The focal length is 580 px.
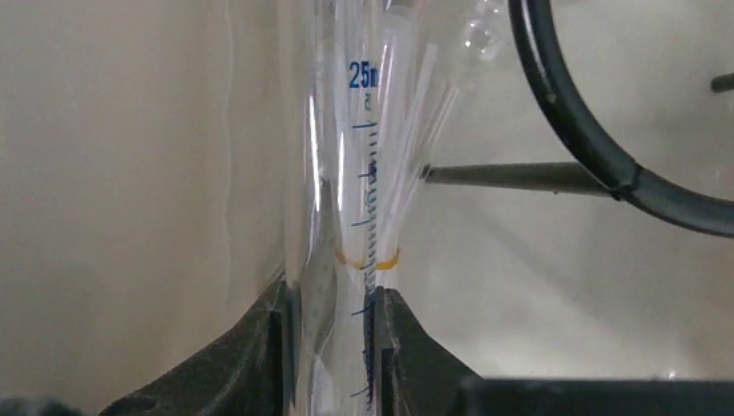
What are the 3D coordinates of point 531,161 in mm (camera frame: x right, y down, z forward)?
(59, -17, 210)

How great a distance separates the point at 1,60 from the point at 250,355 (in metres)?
0.056

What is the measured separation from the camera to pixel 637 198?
8.6 centimetres

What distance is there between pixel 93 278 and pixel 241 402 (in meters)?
0.039

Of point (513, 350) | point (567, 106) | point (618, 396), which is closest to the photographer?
point (618, 396)

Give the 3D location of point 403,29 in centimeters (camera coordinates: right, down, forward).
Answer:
(1.2, -6.0, 19.8)

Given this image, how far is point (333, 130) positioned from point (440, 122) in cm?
8.3

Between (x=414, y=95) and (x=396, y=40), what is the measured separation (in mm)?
19

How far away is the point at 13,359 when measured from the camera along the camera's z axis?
0.080 m

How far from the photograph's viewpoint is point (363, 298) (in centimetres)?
14.5

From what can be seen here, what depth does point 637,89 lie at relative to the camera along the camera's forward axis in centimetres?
20.4

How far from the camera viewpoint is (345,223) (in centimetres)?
13.9

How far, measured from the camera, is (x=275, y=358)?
115 mm

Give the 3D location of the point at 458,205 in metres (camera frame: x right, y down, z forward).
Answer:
(0.033, -0.001, 0.214)

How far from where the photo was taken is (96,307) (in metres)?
0.101

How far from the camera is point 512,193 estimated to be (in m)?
0.212

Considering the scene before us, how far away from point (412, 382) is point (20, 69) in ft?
0.225

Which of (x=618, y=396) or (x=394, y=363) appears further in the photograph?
(x=394, y=363)

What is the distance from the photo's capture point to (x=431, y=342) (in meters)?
0.101

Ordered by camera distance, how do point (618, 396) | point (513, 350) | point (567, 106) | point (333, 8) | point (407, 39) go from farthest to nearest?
point (513, 350), point (407, 39), point (333, 8), point (567, 106), point (618, 396)

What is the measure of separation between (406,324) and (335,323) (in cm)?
3.7

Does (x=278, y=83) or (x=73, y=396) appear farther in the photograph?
(x=278, y=83)

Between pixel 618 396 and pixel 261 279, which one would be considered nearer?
pixel 618 396
